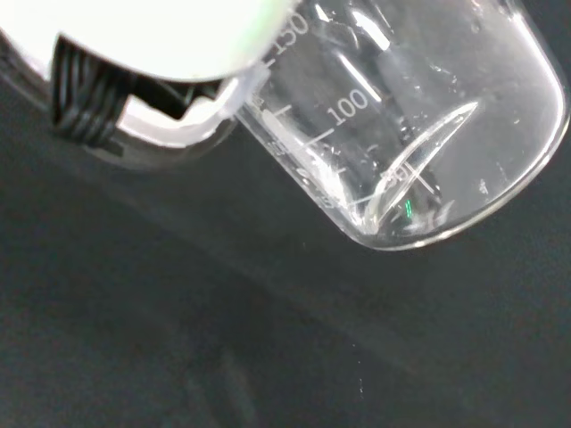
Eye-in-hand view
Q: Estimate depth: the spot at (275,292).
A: Somewhere near 25.4 cm.
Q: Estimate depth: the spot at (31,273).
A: Somewhere near 23.4 cm.
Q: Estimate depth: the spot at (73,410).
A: Somewhere near 22.4 cm.
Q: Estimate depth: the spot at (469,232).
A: Somewhere near 28.3 cm.
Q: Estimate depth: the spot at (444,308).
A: Somewhere near 27.0 cm.
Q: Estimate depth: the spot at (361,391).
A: Somewhere near 25.1 cm.
